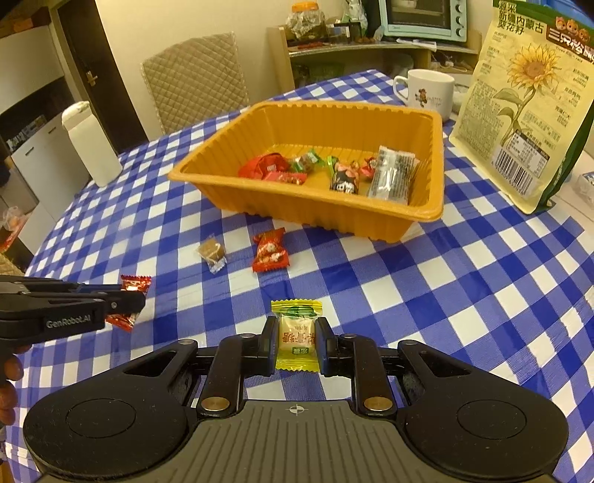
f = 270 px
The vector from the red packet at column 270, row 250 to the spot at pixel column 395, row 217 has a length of 11.2 centimeters.
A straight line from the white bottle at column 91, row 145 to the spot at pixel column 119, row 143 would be 292.0 centimeters long.
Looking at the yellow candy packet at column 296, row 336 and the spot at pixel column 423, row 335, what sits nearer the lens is the yellow candy packet at column 296, row 336.
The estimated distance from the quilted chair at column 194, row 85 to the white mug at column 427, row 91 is 101.5 centimeters.
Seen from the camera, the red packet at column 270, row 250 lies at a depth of 24.9 centimeters.
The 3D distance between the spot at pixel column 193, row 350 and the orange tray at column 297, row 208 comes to 19.4 centimeters.
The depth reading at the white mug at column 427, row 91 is 35.5 centimeters.
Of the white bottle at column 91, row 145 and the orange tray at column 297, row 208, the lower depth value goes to the orange tray.
